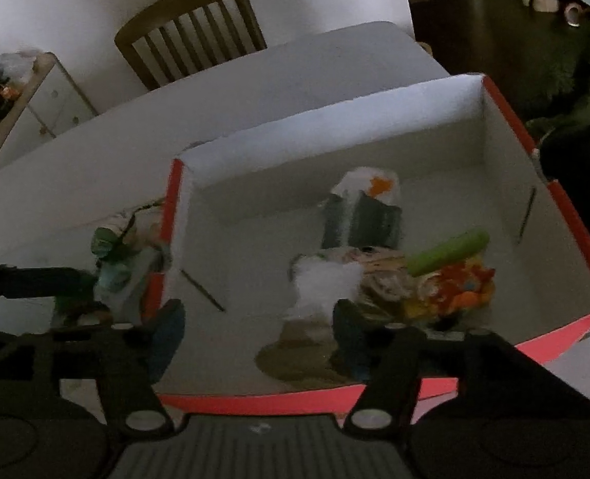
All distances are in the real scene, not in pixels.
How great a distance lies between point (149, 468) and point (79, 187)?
23.02 inches

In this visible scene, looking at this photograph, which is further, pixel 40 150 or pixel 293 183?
pixel 40 150

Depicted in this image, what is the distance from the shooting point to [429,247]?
0.311 m

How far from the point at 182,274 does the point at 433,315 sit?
7.30 inches

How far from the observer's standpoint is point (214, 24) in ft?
3.402

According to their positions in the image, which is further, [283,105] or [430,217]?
[283,105]

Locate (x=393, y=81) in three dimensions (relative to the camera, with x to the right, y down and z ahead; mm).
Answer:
(128, -200, 449)

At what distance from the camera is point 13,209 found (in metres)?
0.570

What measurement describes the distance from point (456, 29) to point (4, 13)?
202.7 cm

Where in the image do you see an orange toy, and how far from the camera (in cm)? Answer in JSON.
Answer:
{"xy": [463, 284], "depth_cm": 24.5}

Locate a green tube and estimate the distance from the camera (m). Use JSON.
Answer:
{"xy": [448, 253], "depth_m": 0.293}

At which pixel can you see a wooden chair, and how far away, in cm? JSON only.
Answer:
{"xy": [191, 27], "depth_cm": 103.3}

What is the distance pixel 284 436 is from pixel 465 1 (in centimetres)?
247.9

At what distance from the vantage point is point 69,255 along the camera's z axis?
447 millimetres

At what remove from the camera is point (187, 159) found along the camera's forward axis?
1.030 feet

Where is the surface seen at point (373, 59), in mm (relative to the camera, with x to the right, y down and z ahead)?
(113, -249, 485)

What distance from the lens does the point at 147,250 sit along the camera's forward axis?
0.407 meters

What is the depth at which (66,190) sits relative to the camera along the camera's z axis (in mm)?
534

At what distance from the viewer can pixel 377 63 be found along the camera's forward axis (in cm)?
47.9

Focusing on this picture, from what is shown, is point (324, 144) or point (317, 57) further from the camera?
point (317, 57)
